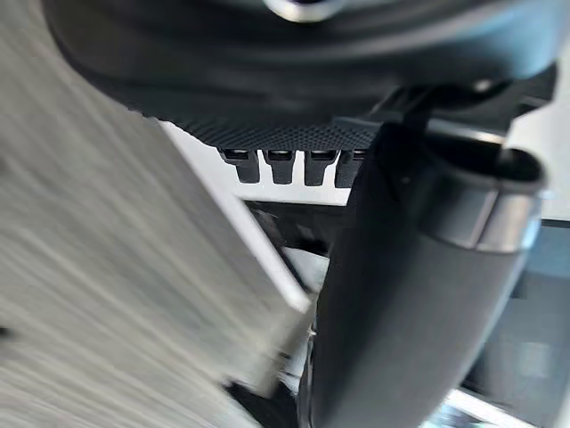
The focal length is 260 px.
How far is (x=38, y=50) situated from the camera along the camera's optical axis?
0.44 m

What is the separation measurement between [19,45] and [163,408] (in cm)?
87.9

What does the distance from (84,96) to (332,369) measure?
66.6cm

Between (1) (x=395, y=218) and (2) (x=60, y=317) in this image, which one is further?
(2) (x=60, y=317)

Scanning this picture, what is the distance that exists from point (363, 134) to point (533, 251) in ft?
1.07

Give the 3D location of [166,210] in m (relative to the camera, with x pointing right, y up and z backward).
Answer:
(-0.322, 0.039, -0.649)

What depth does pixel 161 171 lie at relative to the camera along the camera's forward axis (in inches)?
24.52

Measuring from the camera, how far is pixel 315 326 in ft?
0.21

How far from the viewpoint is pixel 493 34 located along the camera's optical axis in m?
0.04

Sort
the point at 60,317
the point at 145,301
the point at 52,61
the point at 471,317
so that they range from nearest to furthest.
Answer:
the point at 471,317
the point at 52,61
the point at 60,317
the point at 145,301

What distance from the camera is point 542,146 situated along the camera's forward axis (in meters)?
0.21

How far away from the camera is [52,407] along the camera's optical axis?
1.786 ft

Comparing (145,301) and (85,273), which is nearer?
(85,273)

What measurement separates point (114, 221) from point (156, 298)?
21.9 centimetres

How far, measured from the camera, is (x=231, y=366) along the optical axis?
90.2cm

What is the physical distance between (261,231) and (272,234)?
1.58 inches

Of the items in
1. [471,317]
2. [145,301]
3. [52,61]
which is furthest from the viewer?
[145,301]

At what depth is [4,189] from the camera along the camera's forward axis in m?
0.44

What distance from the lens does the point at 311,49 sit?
0.04m

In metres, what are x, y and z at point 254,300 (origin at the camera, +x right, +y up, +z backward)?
(-0.155, -0.260, -0.930)

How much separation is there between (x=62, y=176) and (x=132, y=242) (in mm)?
180

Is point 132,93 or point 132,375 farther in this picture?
point 132,375

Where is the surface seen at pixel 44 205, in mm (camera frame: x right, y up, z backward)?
(-469, 39, -485)
